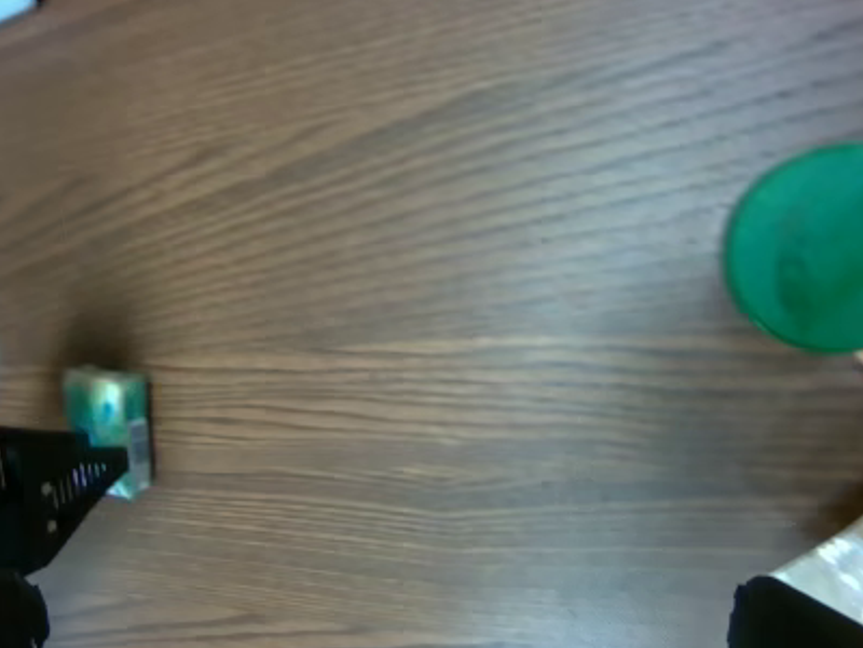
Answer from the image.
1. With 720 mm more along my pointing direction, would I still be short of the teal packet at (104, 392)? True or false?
false
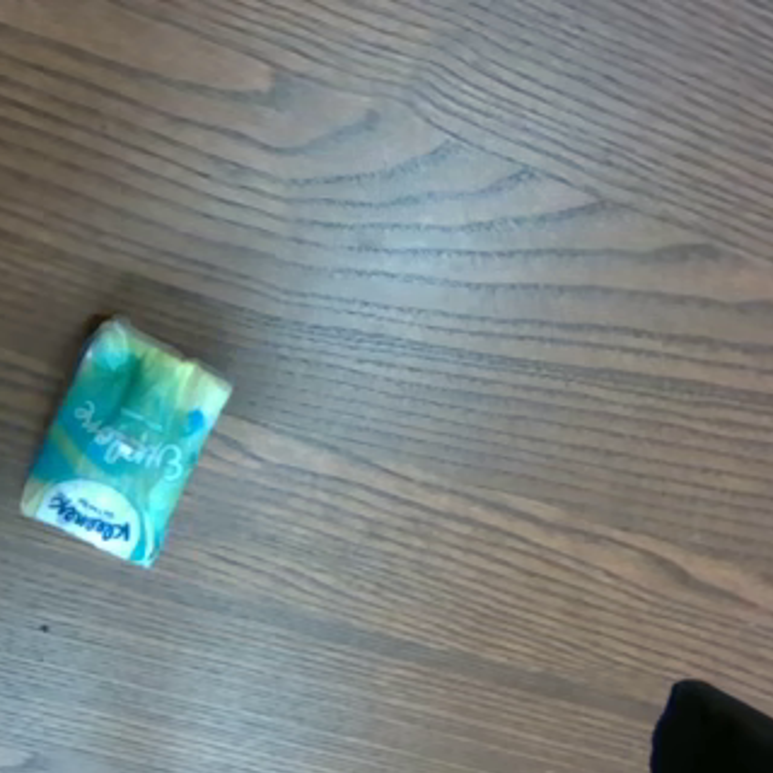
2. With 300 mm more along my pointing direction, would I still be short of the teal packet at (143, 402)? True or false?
false
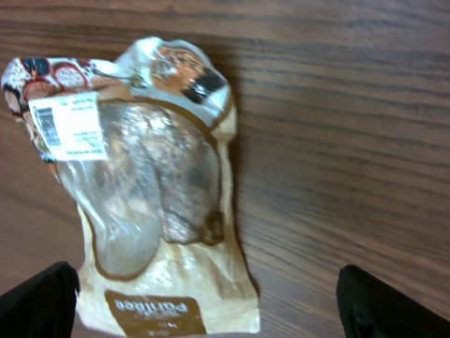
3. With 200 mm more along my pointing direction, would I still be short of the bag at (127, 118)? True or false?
false
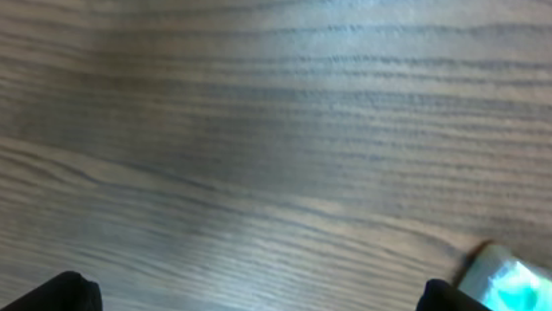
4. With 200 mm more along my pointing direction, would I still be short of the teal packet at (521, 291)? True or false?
false
